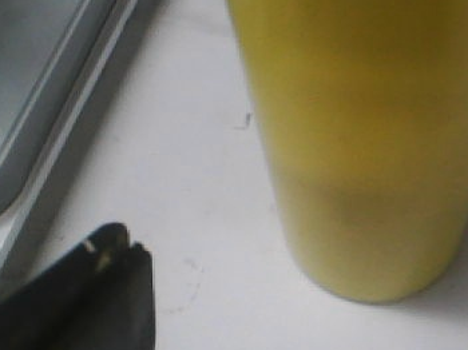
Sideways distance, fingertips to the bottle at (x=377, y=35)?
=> Right by 0.005 m
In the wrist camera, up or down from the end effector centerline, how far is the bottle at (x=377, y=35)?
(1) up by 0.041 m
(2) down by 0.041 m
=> (1) up by 0.041 m
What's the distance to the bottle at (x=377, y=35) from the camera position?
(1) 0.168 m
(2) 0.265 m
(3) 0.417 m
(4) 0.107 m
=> (4) 0.107 m
